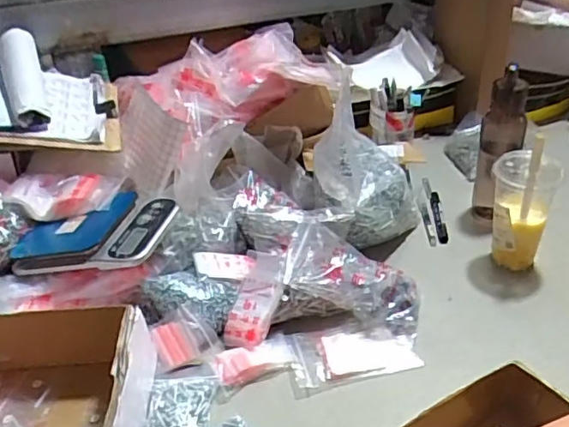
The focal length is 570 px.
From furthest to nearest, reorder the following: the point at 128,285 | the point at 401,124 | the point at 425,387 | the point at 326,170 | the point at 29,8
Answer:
the point at 401,124 → the point at 29,8 → the point at 326,170 → the point at 128,285 → the point at 425,387

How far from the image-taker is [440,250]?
0.87 m

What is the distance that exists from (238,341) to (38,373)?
0.792 feet

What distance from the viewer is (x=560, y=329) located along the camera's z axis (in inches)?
27.74

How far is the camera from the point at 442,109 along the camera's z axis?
1193mm

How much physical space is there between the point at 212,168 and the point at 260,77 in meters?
0.17

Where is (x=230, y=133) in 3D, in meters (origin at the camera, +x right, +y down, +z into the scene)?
(-0.076, -0.113, 0.821)

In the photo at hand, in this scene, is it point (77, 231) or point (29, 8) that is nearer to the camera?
point (77, 231)

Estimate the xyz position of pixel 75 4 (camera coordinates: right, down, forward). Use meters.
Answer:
(-0.341, -0.342, 0.983)

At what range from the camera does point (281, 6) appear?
1130mm

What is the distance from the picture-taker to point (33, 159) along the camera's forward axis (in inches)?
35.16

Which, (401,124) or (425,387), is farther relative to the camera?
(401,124)

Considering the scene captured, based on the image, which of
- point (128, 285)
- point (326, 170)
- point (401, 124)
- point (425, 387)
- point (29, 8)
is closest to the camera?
point (425, 387)

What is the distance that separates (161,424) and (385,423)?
0.812 ft

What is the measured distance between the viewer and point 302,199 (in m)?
0.92

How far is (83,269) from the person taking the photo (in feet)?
2.39

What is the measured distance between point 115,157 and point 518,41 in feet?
2.67

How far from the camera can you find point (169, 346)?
0.71 metres

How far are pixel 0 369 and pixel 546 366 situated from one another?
2.164 feet

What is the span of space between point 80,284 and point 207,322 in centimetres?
16.4

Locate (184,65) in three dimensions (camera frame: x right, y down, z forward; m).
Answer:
(-0.158, -0.235, 0.938)

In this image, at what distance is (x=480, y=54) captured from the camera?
115.0cm

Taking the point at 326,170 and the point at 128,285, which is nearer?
the point at 128,285
